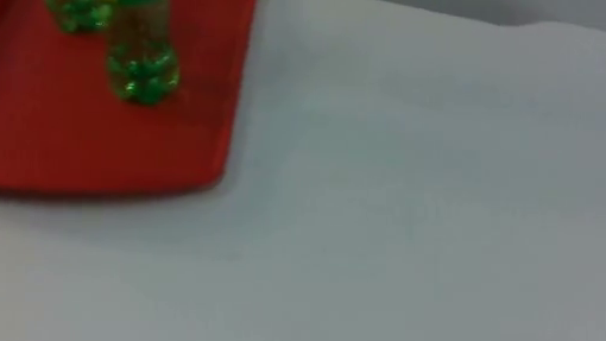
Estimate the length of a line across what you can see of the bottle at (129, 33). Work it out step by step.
Real size ~ 4.9 cm
Edge pixels: (108, 36), (168, 28)
Size in the image = sqrt((168 - 108)**2 + (36 - 28)**2) = 61 px
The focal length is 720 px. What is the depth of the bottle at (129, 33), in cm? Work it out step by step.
Distance from the camera = focal length * real size / size in the image = 720 * 4.9 / 61 = 57.8 cm
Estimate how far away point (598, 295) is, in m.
0.497
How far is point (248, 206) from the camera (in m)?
0.553
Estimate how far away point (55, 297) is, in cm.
49.8
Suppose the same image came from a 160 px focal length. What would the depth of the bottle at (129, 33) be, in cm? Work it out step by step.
Distance from the camera = focal length * real size / size in the image = 160 * 4.9 / 61 = 12.9 cm
